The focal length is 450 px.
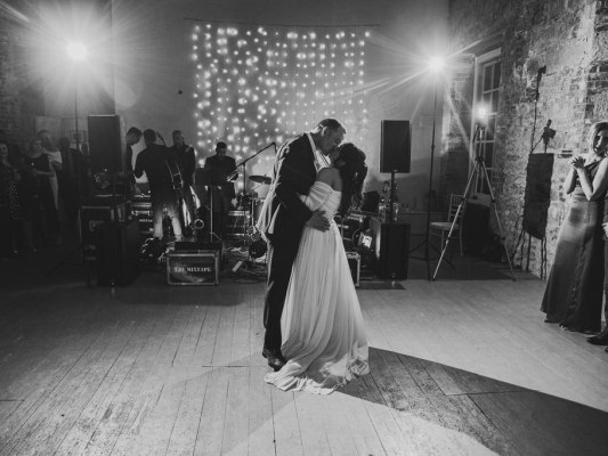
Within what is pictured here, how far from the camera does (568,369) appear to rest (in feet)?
10.3

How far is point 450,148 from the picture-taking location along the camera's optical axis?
26.6ft

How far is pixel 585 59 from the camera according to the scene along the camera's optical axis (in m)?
4.73

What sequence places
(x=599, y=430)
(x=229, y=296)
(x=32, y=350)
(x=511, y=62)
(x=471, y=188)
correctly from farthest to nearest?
(x=471, y=188) > (x=511, y=62) > (x=229, y=296) > (x=32, y=350) > (x=599, y=430)

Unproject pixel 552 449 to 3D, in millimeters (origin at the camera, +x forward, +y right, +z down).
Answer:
(2253, 1240, 1106)

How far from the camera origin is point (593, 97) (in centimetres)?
467

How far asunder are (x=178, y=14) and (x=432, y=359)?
723 cm

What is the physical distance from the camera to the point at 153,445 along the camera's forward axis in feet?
7.33

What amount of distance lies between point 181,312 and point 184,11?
592 cm

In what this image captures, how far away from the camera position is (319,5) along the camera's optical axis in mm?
8069

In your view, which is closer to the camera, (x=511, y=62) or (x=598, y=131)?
(x=598, y=131)

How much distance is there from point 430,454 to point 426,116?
7180mm

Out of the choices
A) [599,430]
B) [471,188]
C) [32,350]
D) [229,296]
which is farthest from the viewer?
[471,188]

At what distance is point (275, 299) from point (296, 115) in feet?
19.3

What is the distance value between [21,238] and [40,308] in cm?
298

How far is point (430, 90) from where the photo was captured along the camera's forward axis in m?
8.38

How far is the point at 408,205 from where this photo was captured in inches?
340

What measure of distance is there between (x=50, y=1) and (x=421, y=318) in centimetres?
861

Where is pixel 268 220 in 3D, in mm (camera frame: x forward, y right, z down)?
(2958, -231, -48)

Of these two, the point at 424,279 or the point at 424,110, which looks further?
the point at 424,110

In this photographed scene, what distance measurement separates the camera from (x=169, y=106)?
8025 mm

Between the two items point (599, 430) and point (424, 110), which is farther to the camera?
point (424, 110)

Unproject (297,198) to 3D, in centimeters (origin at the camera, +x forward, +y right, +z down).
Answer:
(282, -4, -18)
